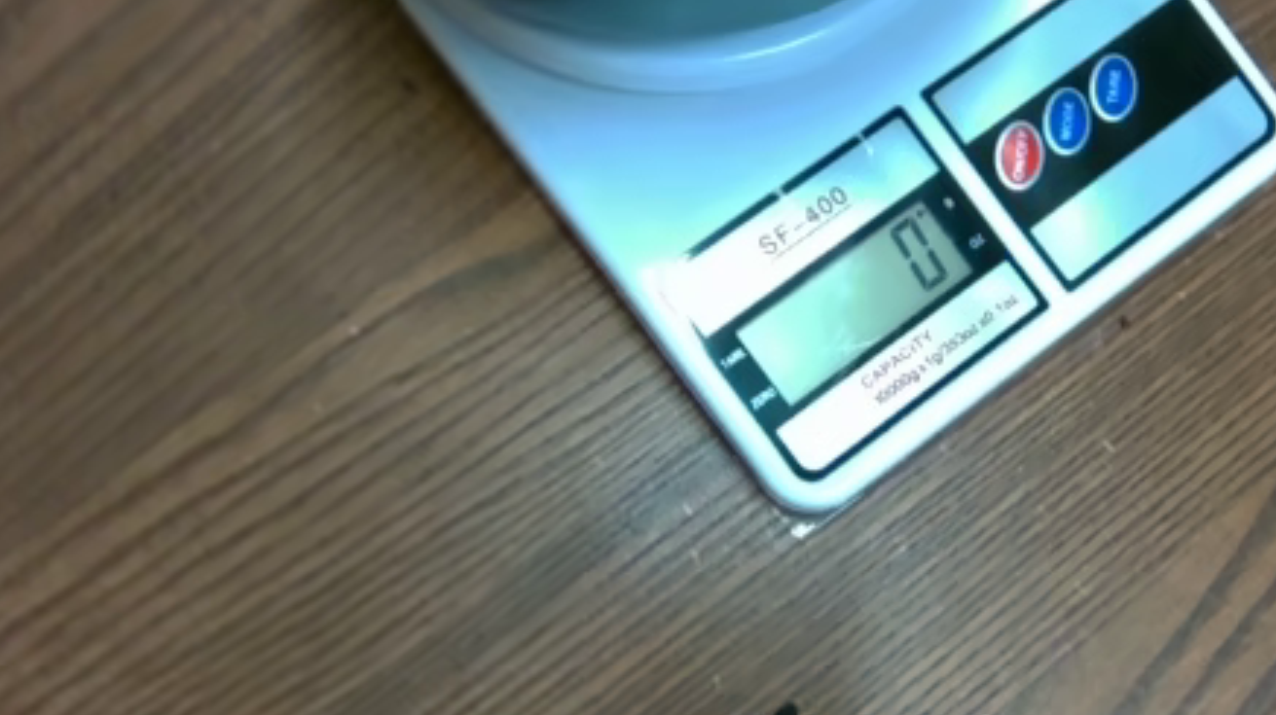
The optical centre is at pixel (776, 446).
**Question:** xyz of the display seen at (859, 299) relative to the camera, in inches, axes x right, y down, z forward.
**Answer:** 0.7, -1.2, 8.1

